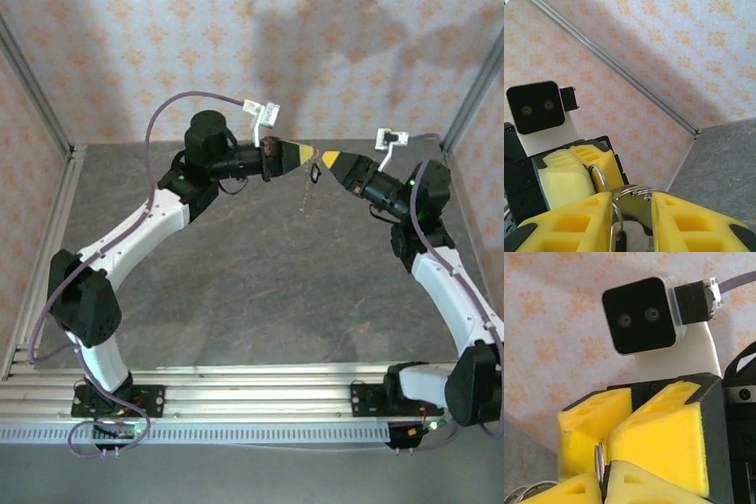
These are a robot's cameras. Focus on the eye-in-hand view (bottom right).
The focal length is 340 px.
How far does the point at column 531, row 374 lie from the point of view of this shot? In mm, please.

667 mm

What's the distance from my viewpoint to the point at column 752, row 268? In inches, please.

22.0 in

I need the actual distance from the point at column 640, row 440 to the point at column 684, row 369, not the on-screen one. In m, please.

0.098 m

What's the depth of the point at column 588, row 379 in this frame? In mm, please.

662 mm

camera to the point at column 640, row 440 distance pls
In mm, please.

118 mm

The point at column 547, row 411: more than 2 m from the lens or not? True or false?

false

